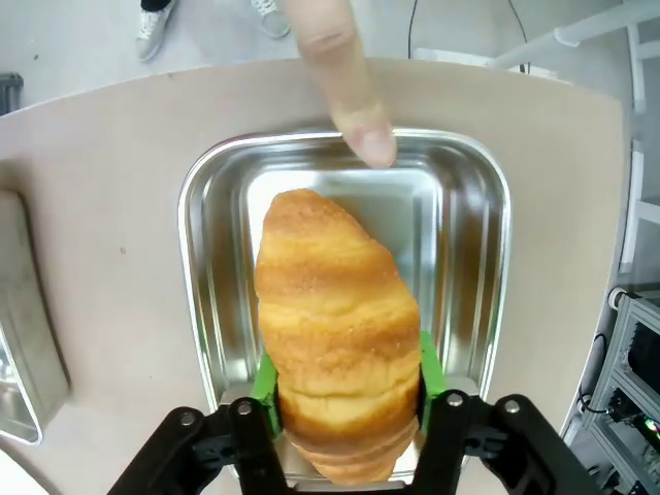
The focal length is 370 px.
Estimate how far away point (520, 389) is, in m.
0.219
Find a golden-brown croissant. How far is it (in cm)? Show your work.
Pixel: (339, 330)
Endpoints: (264, 342), (420, 327)
Apparent span = √((420 - 264)² + (342 - 327)²) = 157 px
Physical span ≈ 5.1 cm
Distance = focal length · physical span / apparent span = 370 · 5.1 / 157 = 12.0 cm
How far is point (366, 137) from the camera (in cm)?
11.7
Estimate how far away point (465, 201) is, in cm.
16.2
